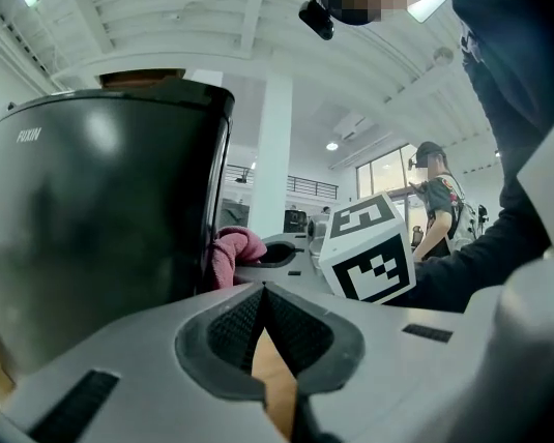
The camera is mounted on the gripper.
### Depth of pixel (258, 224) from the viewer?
That's 38.6 in.

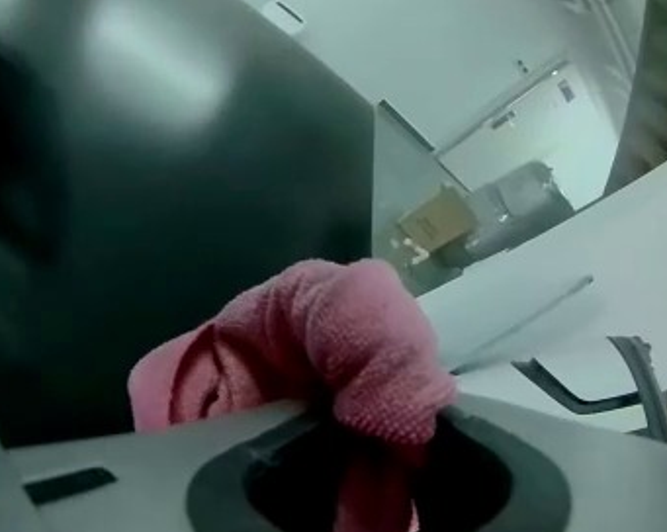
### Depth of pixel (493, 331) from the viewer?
That's 44.0 in.

